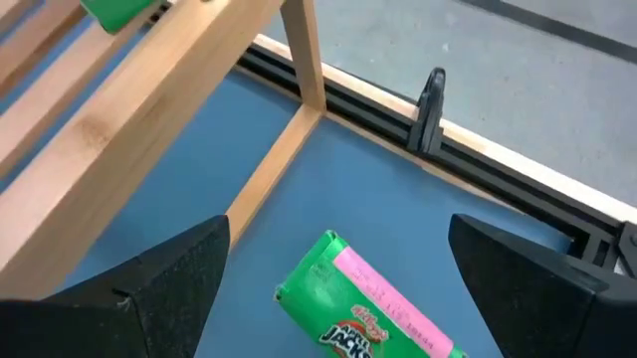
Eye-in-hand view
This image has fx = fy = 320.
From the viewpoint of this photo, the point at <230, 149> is 29.6 centimeters away.
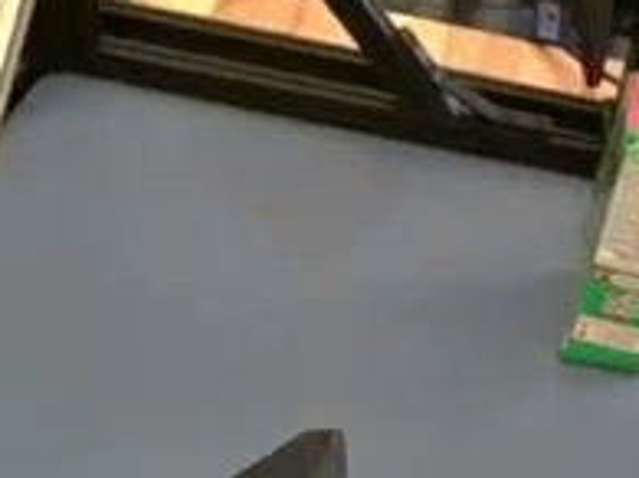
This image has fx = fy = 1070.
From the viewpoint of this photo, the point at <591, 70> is 43.6 centimeters away.
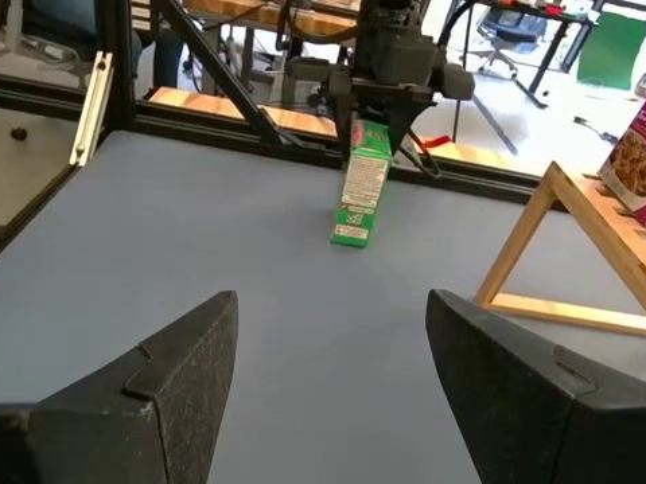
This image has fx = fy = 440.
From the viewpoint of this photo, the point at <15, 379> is 30.3 centimeters away.
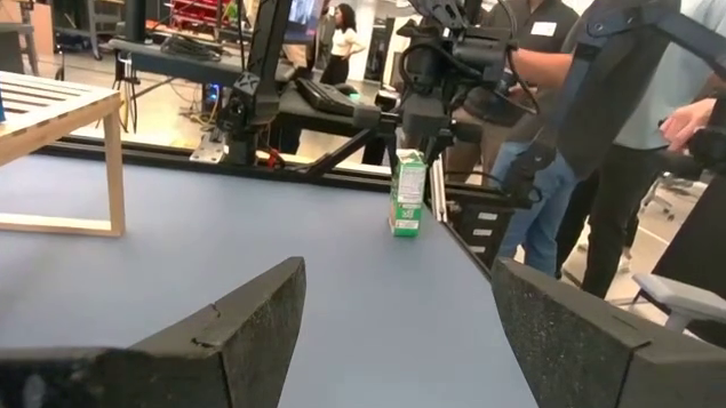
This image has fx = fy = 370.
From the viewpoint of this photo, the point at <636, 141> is 150.3 centimeters away.
